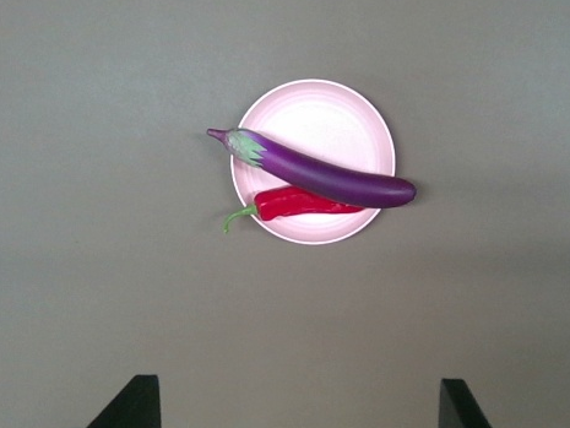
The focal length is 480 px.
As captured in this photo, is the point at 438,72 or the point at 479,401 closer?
the point at 438,72

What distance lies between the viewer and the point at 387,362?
2.084 ft

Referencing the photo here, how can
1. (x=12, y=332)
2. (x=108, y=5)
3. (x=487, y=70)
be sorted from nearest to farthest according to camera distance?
(x=487, y=70) < (x=108, y=5) < (x=12, y=332)

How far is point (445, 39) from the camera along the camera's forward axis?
1.823ft

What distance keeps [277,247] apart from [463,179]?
0.254 metres

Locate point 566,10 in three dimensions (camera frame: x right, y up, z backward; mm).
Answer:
(331, 240, -532)

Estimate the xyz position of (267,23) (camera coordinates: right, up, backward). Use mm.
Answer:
(-19, 228, -579)

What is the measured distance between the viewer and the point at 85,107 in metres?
0.625

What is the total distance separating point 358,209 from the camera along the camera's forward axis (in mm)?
580

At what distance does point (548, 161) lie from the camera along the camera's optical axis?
0.563 meters

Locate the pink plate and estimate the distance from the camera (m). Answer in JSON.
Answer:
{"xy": [315, 113], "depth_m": 0.587}

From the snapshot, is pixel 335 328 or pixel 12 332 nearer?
pixel 335 328

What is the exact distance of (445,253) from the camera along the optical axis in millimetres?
600

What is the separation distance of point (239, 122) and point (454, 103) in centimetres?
26.6

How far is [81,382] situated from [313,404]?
1.089ft

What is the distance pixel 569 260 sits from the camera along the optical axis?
58.0cm

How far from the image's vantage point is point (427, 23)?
1.823ft

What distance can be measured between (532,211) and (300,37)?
0.361 m
